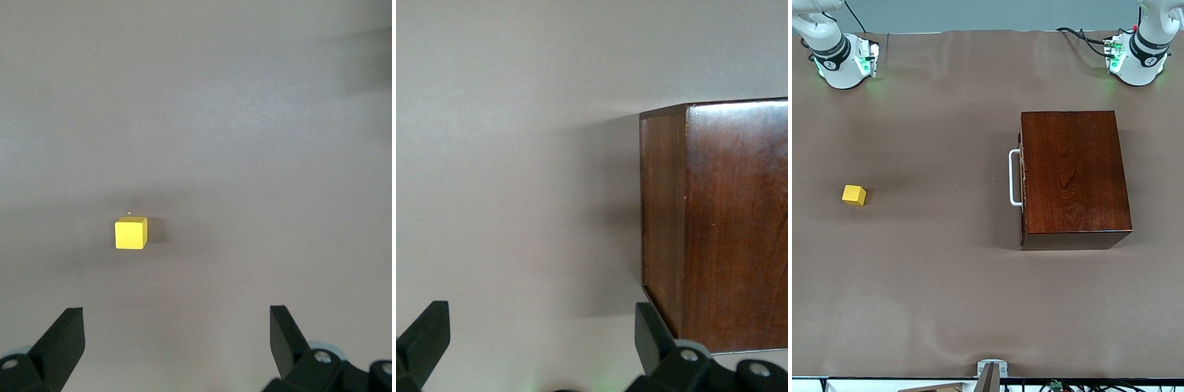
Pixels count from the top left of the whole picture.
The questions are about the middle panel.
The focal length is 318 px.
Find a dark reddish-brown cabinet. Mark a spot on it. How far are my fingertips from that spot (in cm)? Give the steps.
Where the fingertips would meet: at (541, 319), depth ≈ 16.4 cm
Dark reddish-brown cabinet: at (739, 229), depth ≈ 40.5 cm
Ahead = object depth - fingertip depth = 40.5 - 16.4 = 24.1 cm
Right of the fingertips ≈ 23.9 cm
Down from the fingertips ≈ -2.4 cm
Straight-line distance = sqrt(ahead^2 + right^2 + down^2) = sqrt(24.1^2 + 23.9^2 + (-2.4)^2) = 34.0 cm
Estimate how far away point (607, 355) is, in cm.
68.5
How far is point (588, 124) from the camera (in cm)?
58.4
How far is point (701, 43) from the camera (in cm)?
55.9
